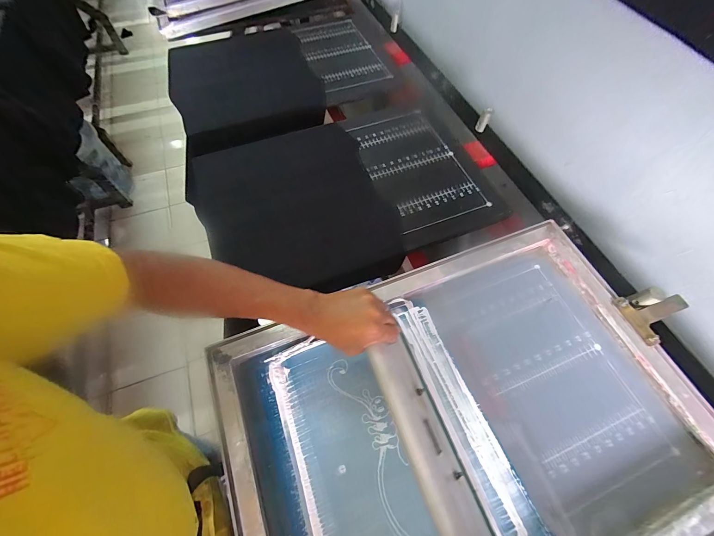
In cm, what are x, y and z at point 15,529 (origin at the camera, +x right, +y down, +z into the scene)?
(-18.9, 14.5, 16.7)

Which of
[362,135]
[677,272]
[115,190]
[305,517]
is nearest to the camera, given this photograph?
[305,517]

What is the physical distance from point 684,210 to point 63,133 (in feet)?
5.48

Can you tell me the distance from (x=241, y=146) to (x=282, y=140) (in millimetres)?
97

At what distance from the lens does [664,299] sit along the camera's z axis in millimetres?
476

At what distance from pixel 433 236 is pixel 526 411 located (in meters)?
0.33

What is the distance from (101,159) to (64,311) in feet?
5.33

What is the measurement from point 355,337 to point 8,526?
0.29 metres

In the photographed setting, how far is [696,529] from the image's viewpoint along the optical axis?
36.8 cm

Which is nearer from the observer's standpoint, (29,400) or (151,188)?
(29,400)

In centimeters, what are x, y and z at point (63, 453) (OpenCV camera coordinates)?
(-19.8, 12.5, 20.3)

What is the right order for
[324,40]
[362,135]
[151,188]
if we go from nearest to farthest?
[362,135]
[324,40]
[151,188]

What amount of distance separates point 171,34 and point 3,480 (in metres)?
1.14

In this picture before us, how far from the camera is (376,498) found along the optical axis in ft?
1.32

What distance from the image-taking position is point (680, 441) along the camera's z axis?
43.4 centimetres

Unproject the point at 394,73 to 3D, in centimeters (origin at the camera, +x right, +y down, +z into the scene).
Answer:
(10.6, -55.5, 86.0)

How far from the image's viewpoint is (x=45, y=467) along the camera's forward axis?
0.19 m

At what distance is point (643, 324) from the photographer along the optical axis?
1.577 ft

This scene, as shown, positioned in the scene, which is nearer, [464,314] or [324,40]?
[464,314]

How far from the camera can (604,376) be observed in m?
0.47

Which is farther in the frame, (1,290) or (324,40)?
(324,40)

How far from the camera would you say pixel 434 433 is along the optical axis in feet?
1.26

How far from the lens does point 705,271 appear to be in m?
0.48
